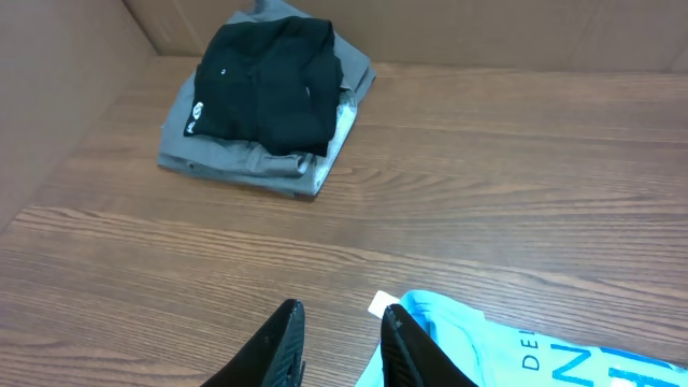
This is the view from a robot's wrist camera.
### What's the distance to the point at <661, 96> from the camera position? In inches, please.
Roughly 20.4 inches from the viewpoint.

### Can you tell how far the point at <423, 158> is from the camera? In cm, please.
It's 49.0 centimeters away.

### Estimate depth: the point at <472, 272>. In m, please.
It's 0.388 meters away.

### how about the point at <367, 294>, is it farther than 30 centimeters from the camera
Yes.

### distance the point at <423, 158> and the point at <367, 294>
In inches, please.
8.2 inches

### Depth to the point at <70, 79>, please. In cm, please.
It's 56.0 centimeters away.

